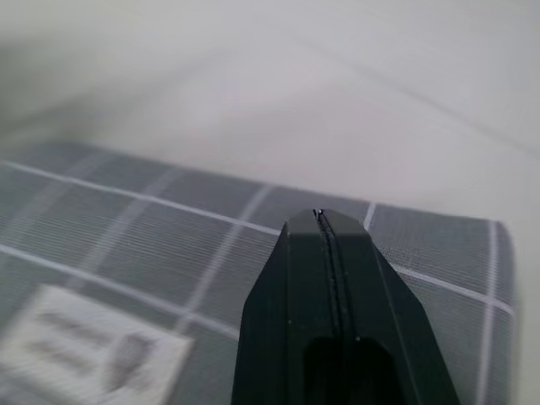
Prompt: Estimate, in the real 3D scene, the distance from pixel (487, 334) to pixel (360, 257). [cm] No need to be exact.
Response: 6 centimeters

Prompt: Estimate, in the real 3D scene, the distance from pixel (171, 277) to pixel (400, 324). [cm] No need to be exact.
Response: 9 centimeters

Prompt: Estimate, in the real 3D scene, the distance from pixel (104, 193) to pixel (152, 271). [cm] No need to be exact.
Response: 5 centimeters

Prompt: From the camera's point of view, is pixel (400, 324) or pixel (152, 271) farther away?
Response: pixel (152, 271)

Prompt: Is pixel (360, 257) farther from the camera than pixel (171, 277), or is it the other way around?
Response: pixel (171, 277)

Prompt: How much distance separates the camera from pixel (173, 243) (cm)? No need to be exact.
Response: 14 centimeters

